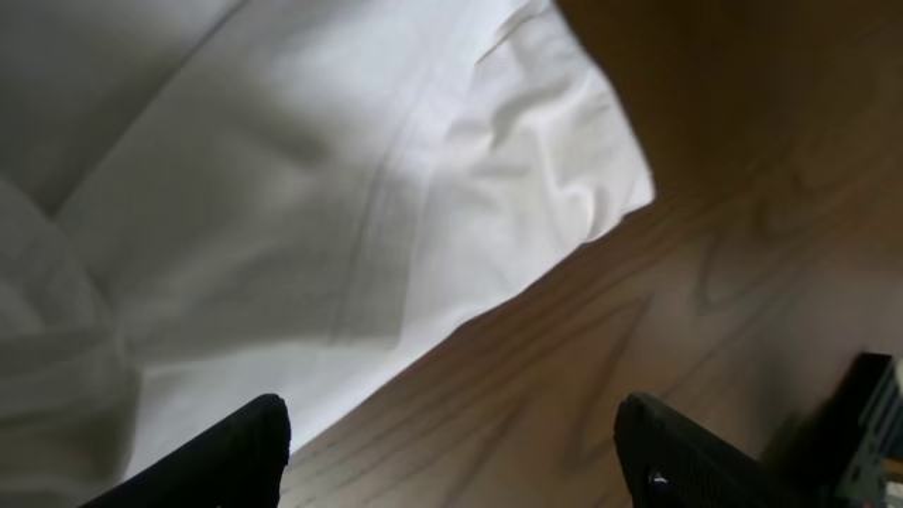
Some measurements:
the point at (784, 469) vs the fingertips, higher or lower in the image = lower
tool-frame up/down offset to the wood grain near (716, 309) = down 3.8 inches
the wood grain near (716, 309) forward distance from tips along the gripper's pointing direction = 7.5 inches
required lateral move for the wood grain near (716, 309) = right
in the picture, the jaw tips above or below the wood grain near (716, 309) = below
